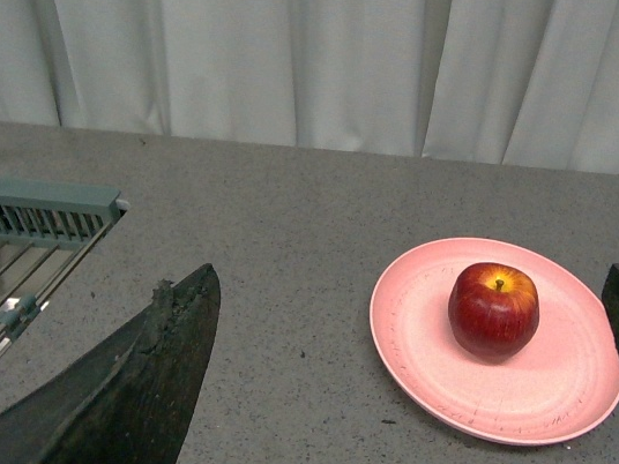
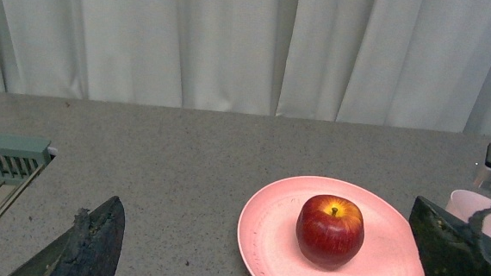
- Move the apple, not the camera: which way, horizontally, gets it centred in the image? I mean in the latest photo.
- Left
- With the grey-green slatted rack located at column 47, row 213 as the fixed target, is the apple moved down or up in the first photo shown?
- Up
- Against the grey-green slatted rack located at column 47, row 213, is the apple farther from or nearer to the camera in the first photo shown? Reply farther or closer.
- Closer
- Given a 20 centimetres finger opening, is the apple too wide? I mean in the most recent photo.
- No
